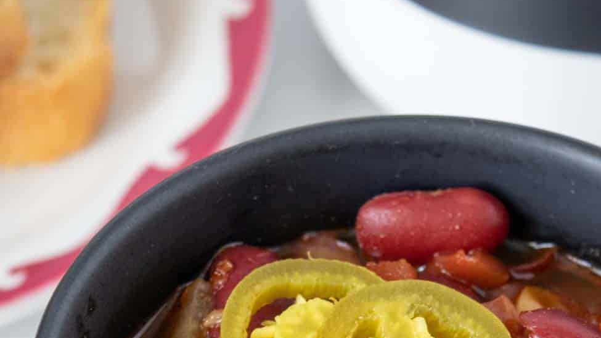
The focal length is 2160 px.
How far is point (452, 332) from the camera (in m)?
0.258
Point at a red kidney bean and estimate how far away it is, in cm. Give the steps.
Position in the image: (430, 222)
Opposite edges: (355, 228), (508, 216)
Apparent span = sqrt((508 - 355)**2 + (228 - 216)**2) = 153 px
Real span ~ 2.0 cm
Depth = focal length * real span / apparent span = 2160 * 2.0 / 153 = 28.2 cm
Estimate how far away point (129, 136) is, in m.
0.365
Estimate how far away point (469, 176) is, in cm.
28.2
